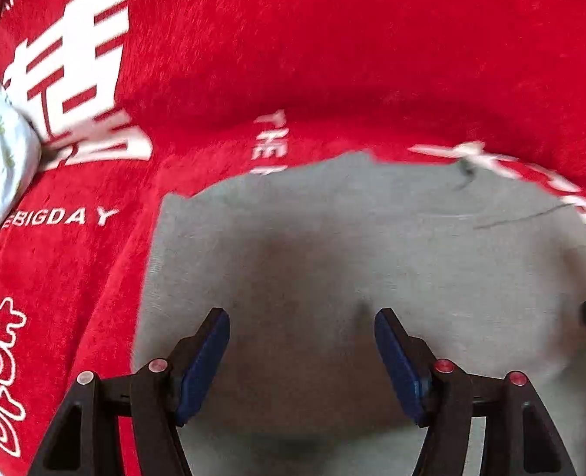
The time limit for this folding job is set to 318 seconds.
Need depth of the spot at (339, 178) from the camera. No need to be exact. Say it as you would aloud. Twenty-three centimetres
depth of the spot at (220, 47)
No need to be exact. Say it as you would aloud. Twenty-three centimetres
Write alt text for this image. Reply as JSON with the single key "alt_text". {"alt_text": "Two dark gripper fingers in front of folded grey fabric on a red cloth with white print"}
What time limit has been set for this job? 318 seconds
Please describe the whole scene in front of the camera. A piece of grey fabric, folded into a roughly rectangular shape, lies on a red cloth with white lettering and patterns. Two dark gripper fingers reach in from the bottom of the view. More grey material shows along the bottom, and a pale, rounded item is partly visible at the left edge.
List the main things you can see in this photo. Folded grey cloth, red printed fabric, dark gripper fingers
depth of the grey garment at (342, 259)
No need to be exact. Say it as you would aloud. Eighteen centimetres
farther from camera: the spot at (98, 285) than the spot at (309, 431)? Yep
